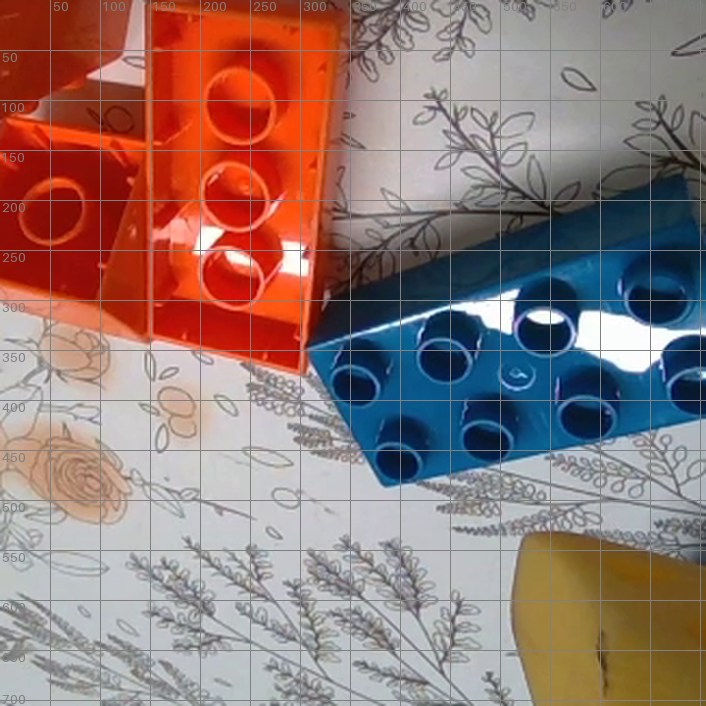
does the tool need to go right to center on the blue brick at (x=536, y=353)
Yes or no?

Yes

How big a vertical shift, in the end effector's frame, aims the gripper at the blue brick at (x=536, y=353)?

0.6 centimetres up

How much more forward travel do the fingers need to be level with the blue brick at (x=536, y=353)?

~3.7 centimetres

